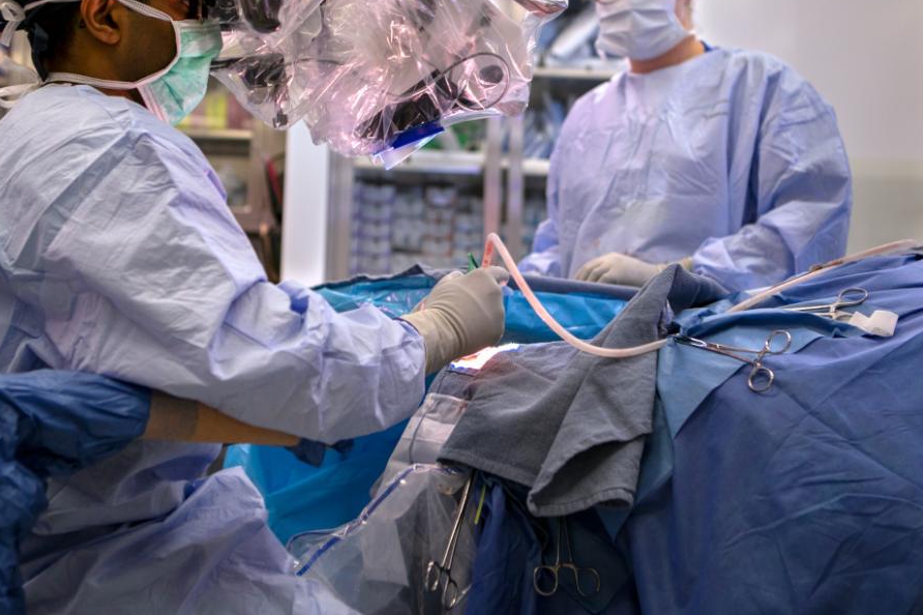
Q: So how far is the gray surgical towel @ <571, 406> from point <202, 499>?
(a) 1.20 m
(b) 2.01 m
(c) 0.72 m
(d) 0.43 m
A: d
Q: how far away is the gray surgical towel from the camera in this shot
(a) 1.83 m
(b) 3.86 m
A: a
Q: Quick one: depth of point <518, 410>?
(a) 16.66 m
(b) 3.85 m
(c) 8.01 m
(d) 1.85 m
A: d
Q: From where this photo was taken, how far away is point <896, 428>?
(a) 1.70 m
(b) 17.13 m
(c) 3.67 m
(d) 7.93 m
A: a
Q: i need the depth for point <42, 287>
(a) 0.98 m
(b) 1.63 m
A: b
